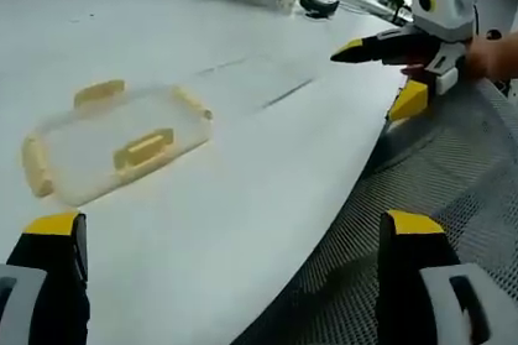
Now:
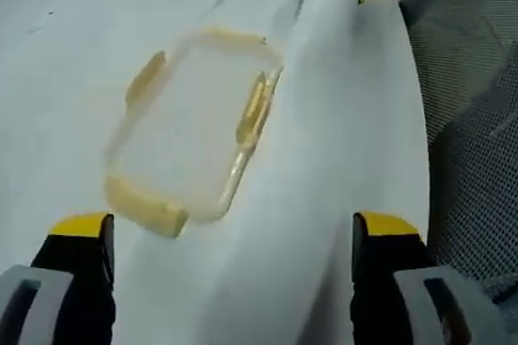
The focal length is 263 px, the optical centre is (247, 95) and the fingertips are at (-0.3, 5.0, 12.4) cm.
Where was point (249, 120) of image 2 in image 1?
[130, 155]
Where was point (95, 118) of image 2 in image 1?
[56, 100]
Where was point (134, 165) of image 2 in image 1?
[55, 141]
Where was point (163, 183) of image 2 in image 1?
[58, 161]
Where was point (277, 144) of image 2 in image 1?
[154, 190]
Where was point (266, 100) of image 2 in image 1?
[164, 154]
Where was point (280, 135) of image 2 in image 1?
[161, 185]
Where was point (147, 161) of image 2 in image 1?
[61, 144]
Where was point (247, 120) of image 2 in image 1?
[128, 154]
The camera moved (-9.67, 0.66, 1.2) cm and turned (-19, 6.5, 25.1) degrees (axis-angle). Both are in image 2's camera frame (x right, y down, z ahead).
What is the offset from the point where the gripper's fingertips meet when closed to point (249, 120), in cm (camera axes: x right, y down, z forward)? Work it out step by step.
Same point in image 1: (130, 155)
Lens distortion: large, but it has little effect on this depth
Without the rotation = (130, 155) rotated by (19, -6.5, -25.1) degrees = (119, 121)
Parallax in x = 119 - 249 = -130 px
Pixels from centre = 119 - 247 = -128 px
Depth = (focal length * move right - pixels from centre * move ahead) / parallax = (263 * (-9.67) - (-128) * 1.2) / (-130) = (-2543.21 - (-153.6)) / (-130) = -2389.61 / (-130) = 18.4 cm
Right of the camera = (x - centre x) * depth / focal length = (249 - 247) * 18.4 / 263 = 0.1 cm
Down from the camera = (y - centre y) * depth / focal length = (120 - 95) * 18.4 / 263 = 1.7 cm
Offset = (right, down, depth) - fingertips = (0.1, 1.7, 18.4) - (-0.3, 5.0, 12.4) = (0.4, -3.3, 6.0) cm
Would the fingertips close on that exact spot? no
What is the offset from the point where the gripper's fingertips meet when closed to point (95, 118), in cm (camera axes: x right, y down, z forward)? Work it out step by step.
Same point in image 1: (56, 100)
Lens distortion: too large to triangulate
Depth by eye: about 21.6 cm
Right of the camera: about -14.2 cm
Down from the camera: about 2.2 cm
Offset = (right, down, depth) - fingertips = (-14.2, 2.2, 21.6) - (-0.3, 5.0, 12.4) = (-13.9, -2.8, 9.2) cm
Would the fingertips close on that exact spot? no
